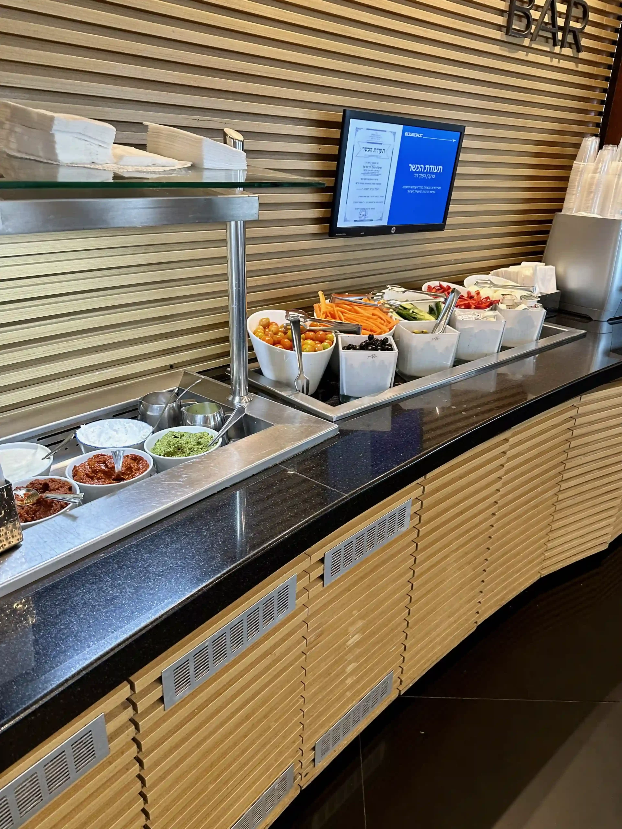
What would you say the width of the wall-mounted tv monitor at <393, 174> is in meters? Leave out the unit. 0.44
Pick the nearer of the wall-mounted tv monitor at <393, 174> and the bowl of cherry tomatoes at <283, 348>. bowl of cherry tomatoes
